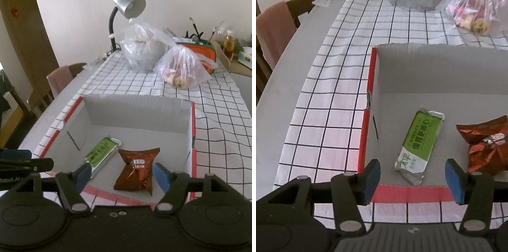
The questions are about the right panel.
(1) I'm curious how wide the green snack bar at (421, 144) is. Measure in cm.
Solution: Probably around 4.5 cm.
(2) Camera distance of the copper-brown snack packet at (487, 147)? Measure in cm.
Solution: 28.3 cm, roughly.
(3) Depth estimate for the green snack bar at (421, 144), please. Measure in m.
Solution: I'd say 0.306 m.
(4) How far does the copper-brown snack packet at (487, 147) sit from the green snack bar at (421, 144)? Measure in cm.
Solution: It comes to 9.5 cm.
